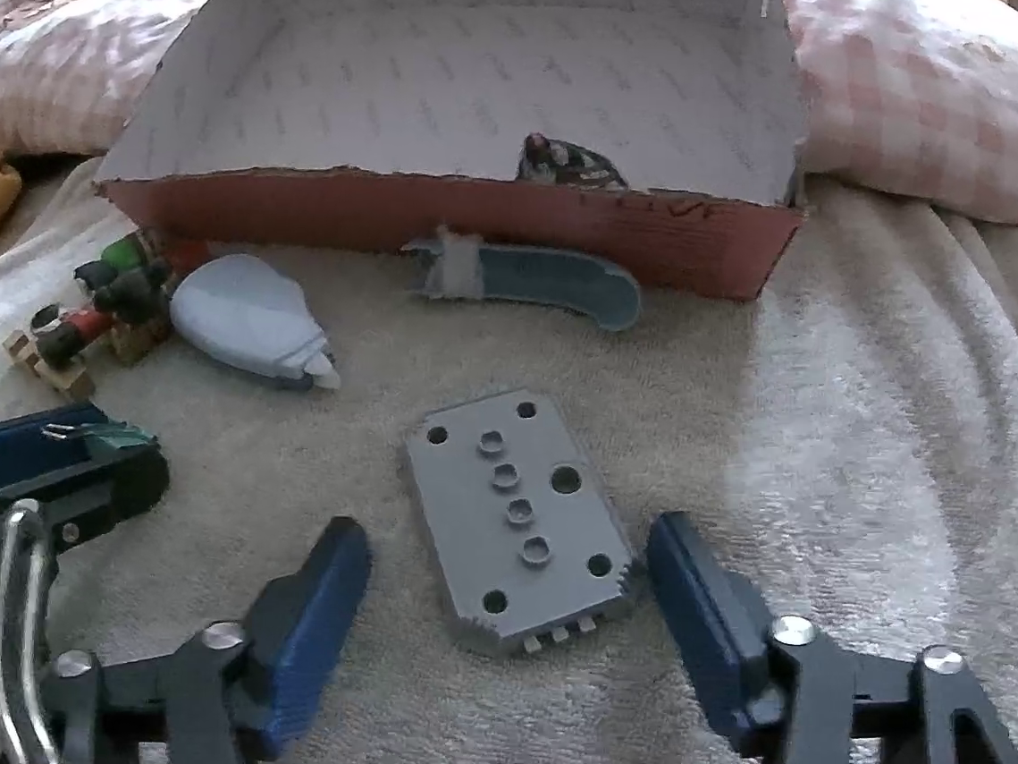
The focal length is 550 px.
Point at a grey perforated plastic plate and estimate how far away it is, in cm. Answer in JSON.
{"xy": [536, 559], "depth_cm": 11.1}
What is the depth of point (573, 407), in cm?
14.7
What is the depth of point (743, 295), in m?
0.172
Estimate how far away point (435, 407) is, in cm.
14.9
